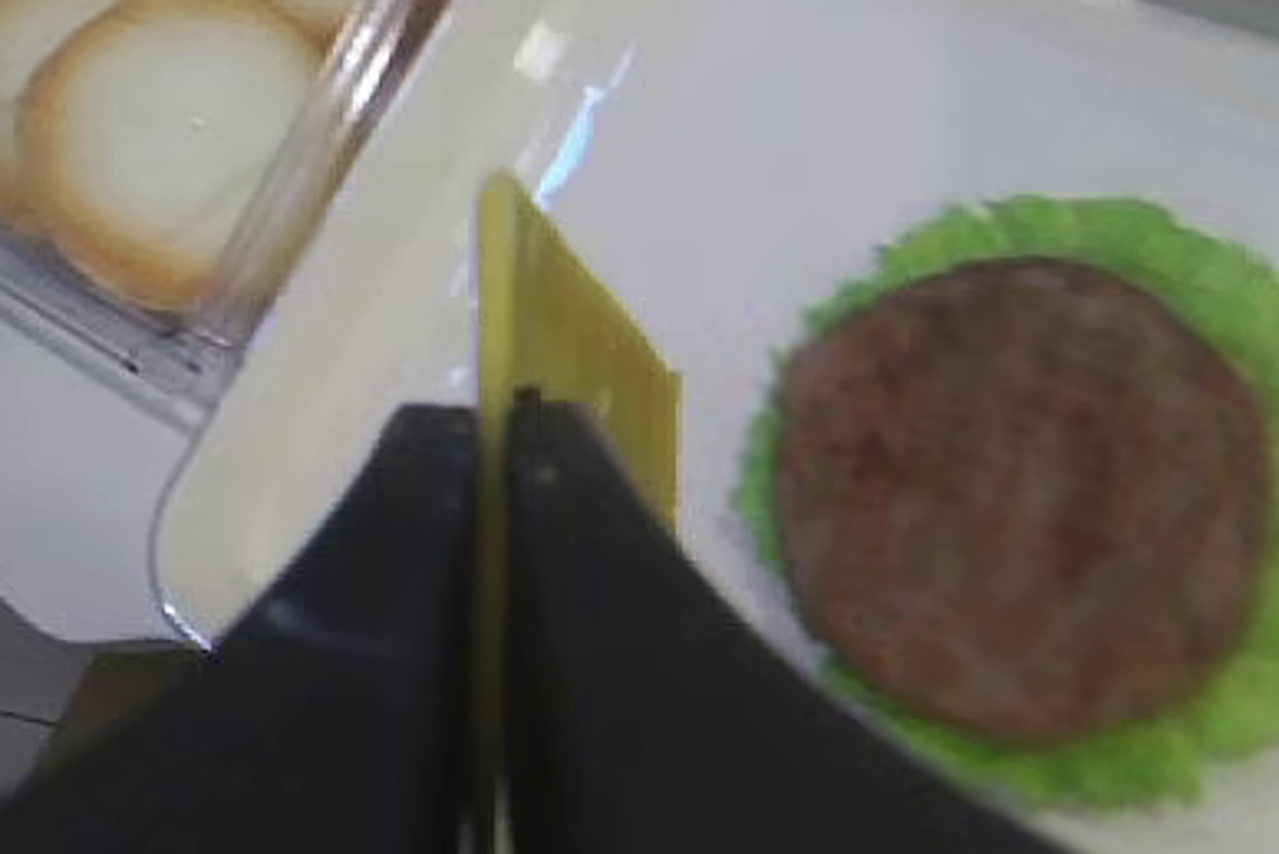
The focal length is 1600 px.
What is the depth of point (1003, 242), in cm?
34.1
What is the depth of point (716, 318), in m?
0.39
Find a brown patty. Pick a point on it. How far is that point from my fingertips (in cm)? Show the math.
Where the fingertips would meet: at (491, 524), depth ≈ 12.2 cm
Brown patty: at (1026, 466), depth ≈ 30.0 cm
Forward = object depth - fingertip depth = 30.0 - 12.2 = 17.8 cm
Right of the fingertips ≈ 9.9 cm
Down from the fingertips ≈ 2.5 cm
Total distance = sqrt(forward^2 + right^2 + down^2) = sqrt(17.8^2 + 9.9^2 + 2.5^2) = 20.5 cm
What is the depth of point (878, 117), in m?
0.39
